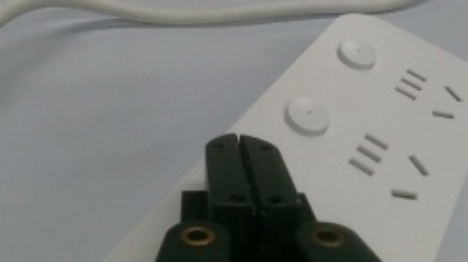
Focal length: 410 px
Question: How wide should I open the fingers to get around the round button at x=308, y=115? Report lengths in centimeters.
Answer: about 1.4 cm

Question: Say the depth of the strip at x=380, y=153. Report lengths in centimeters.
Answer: about 12.9 cm

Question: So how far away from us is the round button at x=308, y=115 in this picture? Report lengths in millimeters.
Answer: about 132 mm

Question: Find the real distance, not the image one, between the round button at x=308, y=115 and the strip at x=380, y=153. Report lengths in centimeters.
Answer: about 2.5 cm

